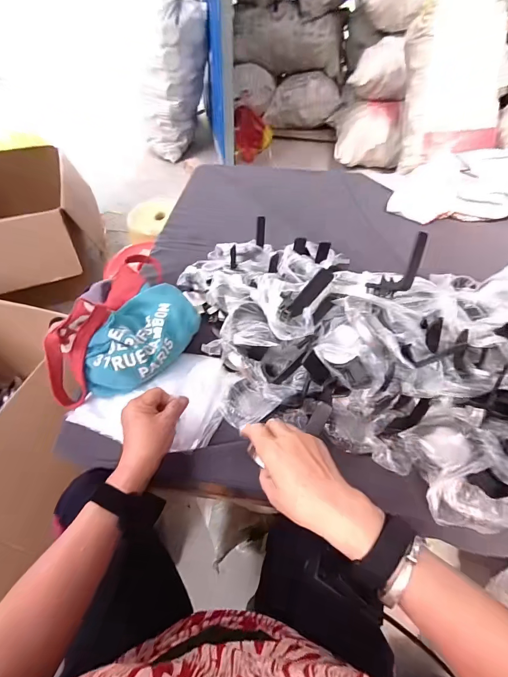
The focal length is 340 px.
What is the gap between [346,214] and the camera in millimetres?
876

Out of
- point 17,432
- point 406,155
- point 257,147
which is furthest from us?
point 257,147

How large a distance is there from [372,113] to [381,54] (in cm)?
30.2

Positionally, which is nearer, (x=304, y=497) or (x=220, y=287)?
(x=304, y=497)

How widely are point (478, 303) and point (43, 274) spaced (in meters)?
1.64

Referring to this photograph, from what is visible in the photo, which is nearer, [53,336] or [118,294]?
[53,336]

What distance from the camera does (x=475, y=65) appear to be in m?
1.66

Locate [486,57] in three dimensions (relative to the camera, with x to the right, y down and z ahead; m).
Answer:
(1.066, -1.296, 1.667)

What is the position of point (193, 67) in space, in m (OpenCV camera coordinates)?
(-0.383, -1.685, 2.140)

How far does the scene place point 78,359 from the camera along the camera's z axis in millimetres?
478

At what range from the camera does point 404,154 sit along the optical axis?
194.0 cm

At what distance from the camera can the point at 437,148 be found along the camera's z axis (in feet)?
6.13

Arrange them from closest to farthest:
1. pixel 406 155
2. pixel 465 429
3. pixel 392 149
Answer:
pixel 465 429 → pixel 406 155 → pixel 392 149

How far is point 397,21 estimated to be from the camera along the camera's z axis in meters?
1.97

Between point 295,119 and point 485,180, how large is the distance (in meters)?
2.03

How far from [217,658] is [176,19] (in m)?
2.63

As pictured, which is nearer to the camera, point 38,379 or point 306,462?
point 306,462

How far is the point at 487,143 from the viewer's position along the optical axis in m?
1.87

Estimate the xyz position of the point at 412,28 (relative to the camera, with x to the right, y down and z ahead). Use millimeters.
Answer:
(766, -1513, 1748)

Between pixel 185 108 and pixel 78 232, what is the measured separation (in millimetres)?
1506

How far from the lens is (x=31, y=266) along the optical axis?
142.6 cm

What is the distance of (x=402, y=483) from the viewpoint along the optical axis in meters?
0.44

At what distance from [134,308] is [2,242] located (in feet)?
3.58
